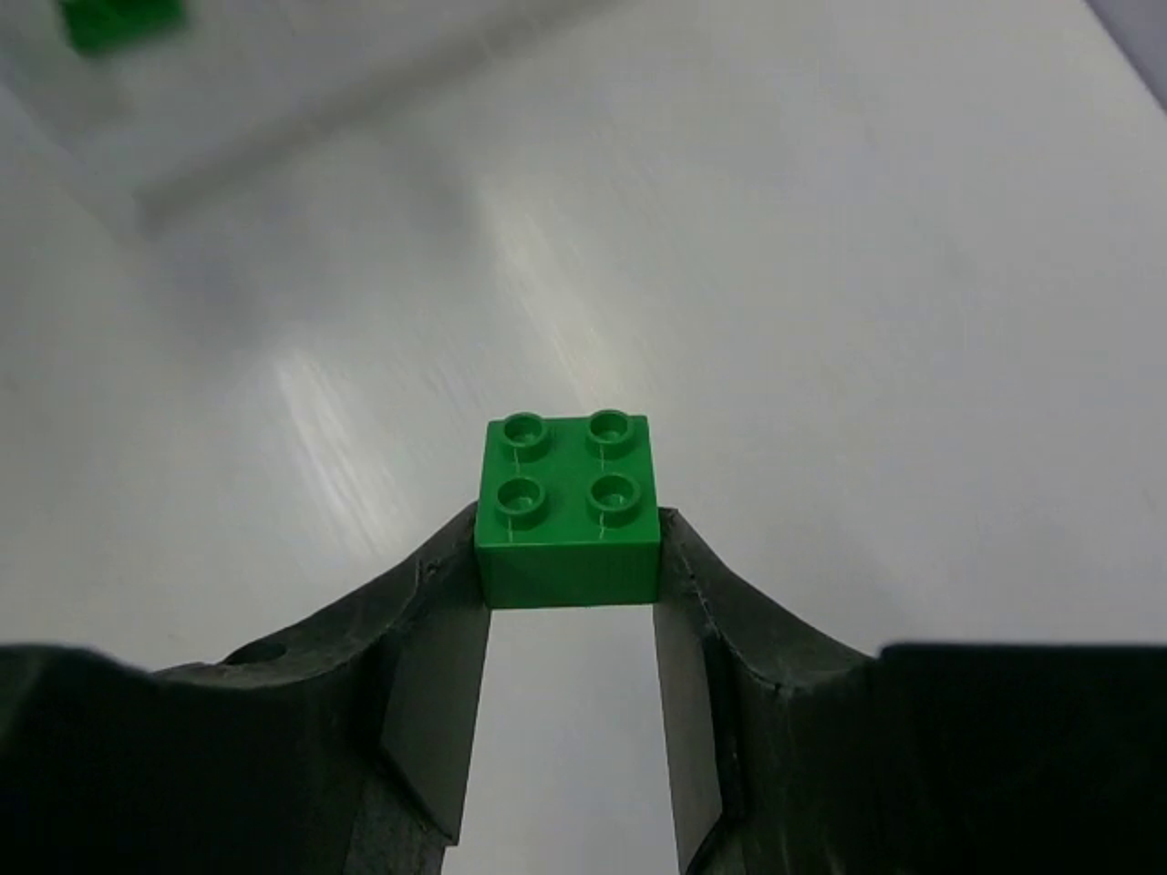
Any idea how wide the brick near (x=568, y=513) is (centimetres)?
3.2 centimetres

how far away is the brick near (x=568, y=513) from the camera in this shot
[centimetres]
12.7 centimetres

